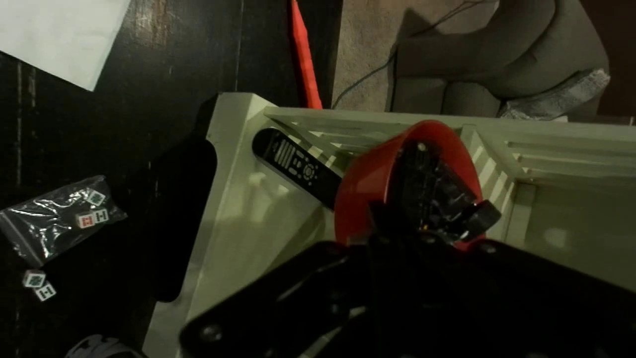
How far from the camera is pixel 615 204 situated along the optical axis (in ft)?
1.461

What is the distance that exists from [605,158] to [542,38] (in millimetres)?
1196

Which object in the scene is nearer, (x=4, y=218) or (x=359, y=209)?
(x=359, y=209)

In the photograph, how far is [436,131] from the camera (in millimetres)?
224

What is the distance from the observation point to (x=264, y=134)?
53.4cm

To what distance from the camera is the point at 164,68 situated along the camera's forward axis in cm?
51.6

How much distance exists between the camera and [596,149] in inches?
12.30

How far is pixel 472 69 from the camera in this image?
4.586ft

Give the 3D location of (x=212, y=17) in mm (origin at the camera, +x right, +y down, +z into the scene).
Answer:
(-165, -250, 557)

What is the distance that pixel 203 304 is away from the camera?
52.3 cm

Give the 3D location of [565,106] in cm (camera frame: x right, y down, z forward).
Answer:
(117.5, -36.2, 175.2)

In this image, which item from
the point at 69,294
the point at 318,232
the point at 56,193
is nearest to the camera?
the point at 56,193

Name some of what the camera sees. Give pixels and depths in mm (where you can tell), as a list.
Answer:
- clear plastic bag [62,216]
- red bowl [365,181]: 184 mm

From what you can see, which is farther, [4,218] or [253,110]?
[253,110]

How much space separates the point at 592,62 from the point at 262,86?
162.3 centimetres

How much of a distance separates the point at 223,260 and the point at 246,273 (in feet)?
0.170

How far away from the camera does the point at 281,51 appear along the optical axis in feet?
2.182

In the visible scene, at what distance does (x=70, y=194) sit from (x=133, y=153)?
91 millimetres
